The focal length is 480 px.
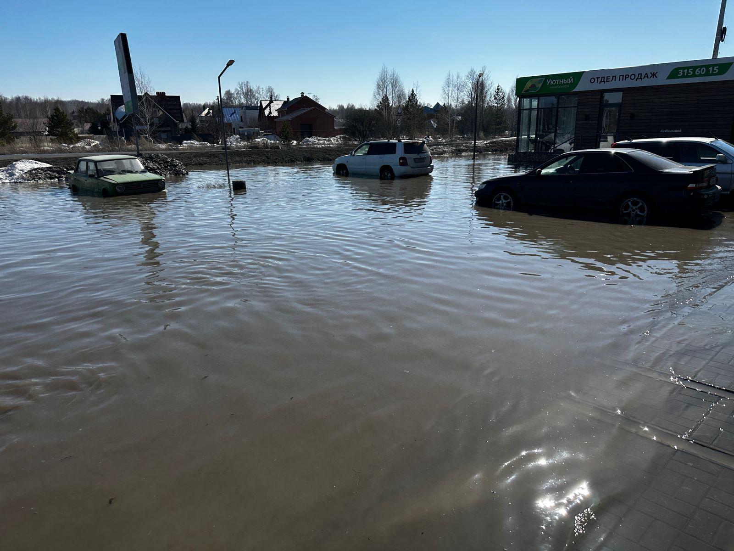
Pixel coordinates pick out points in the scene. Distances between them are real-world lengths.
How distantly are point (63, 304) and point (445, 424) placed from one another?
17.1 feet

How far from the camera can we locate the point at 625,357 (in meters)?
4.25

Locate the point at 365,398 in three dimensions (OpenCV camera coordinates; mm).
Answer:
(-13, 971, 3754)

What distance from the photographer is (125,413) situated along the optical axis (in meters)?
3.65

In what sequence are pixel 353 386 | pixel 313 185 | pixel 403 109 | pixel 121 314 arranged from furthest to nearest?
1. pixel 403 109
2. pixel 313 185
3. pixel 121 314
4. pixel 353 386

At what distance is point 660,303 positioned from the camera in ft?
18.3

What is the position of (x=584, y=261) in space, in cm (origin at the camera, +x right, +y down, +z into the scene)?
(341, -21, 748)

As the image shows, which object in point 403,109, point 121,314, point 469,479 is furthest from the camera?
point 403,109

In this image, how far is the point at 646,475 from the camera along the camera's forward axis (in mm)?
2854

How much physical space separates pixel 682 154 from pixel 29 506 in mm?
13951

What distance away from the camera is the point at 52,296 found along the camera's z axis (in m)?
6.42

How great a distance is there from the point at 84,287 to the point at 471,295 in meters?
5.40

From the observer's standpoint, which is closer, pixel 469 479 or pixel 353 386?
pixel 469 479

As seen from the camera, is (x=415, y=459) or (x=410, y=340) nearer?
(x=415, y=459)

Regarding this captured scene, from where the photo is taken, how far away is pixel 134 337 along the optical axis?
197 inches

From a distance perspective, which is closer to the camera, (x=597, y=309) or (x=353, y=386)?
(x=353, y=386)

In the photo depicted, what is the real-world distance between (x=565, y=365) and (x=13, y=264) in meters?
8.90

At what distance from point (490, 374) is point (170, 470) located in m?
2.54

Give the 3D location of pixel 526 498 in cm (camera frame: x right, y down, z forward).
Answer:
(91, 126, 270)

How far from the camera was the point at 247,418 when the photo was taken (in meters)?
3.55

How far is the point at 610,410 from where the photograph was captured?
349cm

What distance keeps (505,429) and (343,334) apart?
6.71 ft

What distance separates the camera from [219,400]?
3.79 metres
